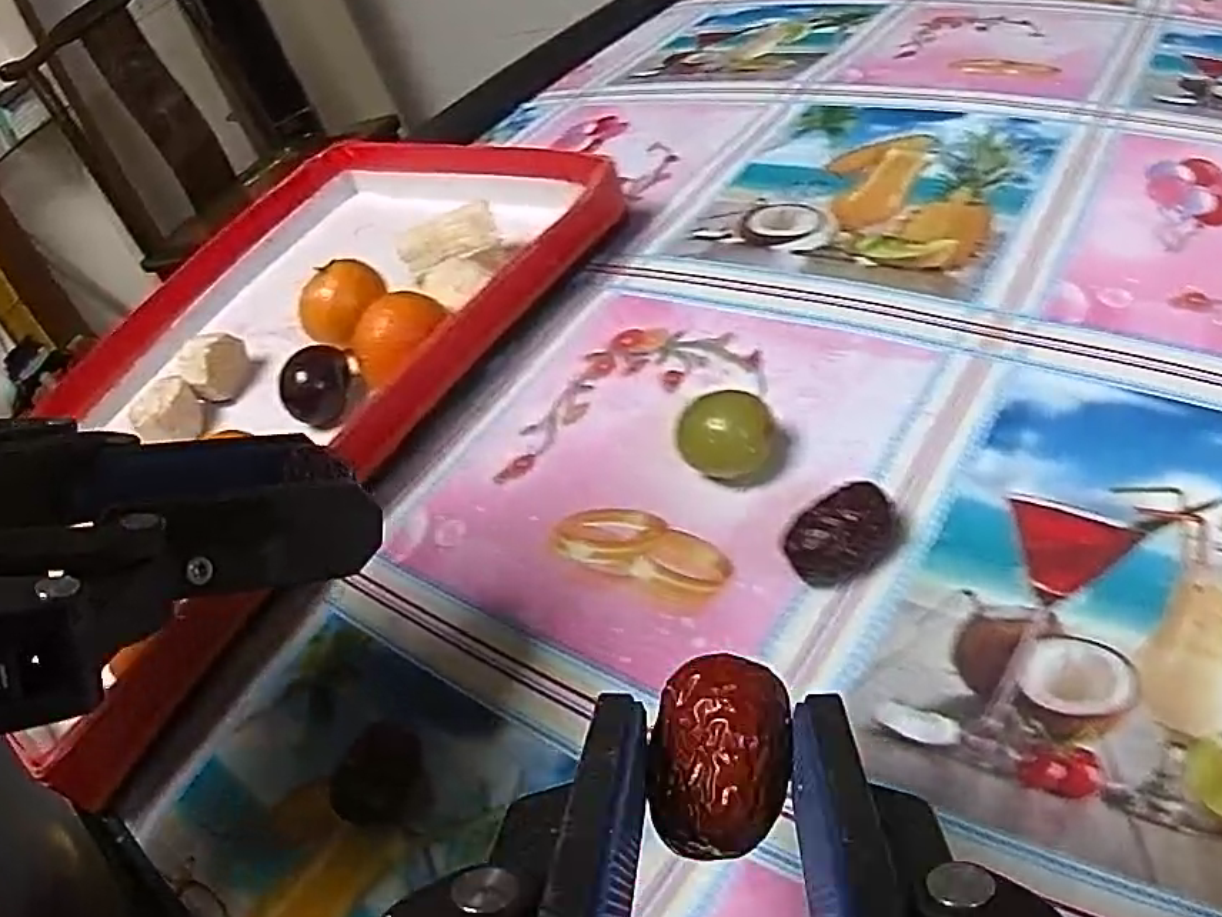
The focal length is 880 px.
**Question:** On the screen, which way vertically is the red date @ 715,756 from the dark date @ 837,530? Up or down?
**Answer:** down

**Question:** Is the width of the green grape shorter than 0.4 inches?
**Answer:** nope

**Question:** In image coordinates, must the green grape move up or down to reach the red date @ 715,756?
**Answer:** down

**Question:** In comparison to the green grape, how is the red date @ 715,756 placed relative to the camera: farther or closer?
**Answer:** closer

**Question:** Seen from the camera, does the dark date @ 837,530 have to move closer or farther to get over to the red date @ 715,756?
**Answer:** closer

